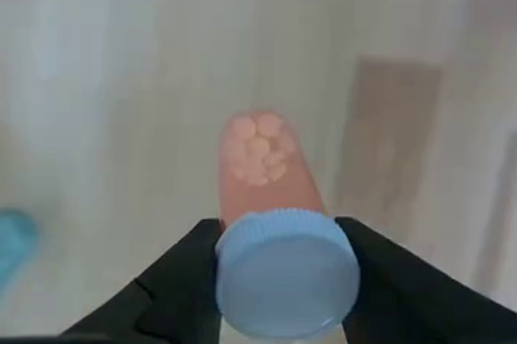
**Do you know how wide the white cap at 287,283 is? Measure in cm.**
Around 2.5 cm.

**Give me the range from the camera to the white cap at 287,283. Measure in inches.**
Around 3.4 in.

